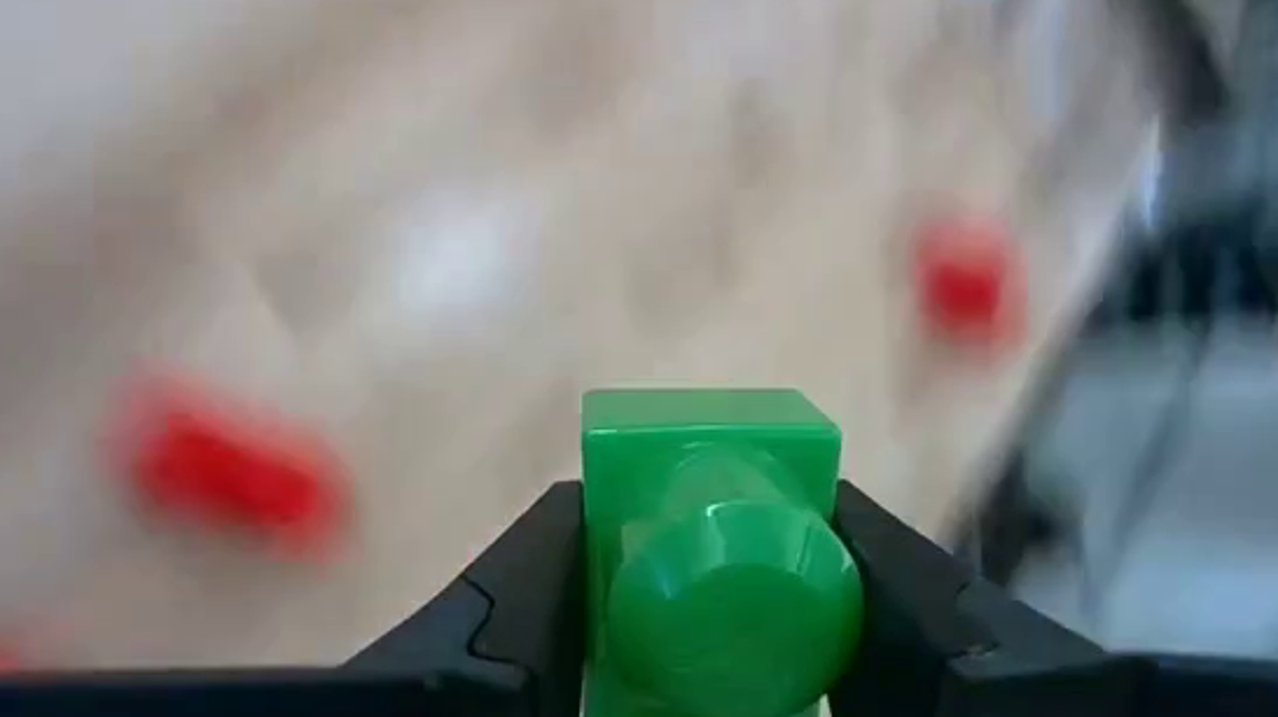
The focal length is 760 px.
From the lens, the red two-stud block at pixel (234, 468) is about 242 mm away.
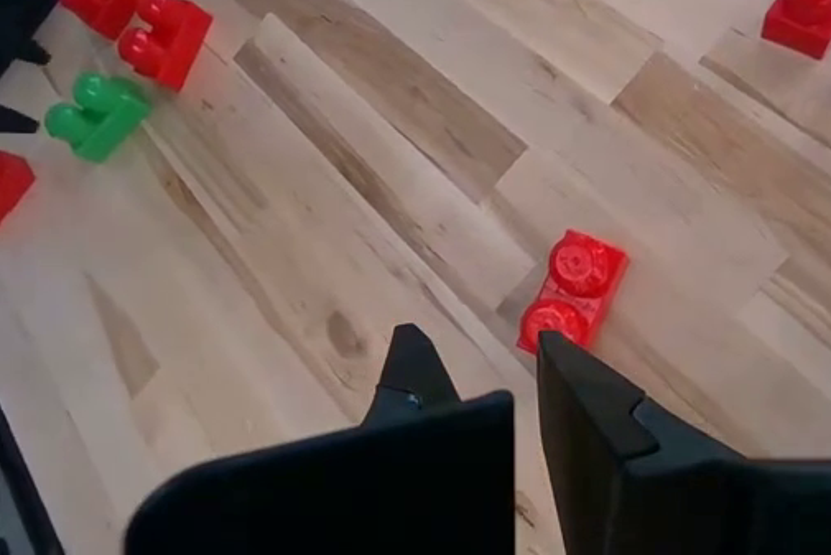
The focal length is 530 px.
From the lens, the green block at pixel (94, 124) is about 397 mm away.
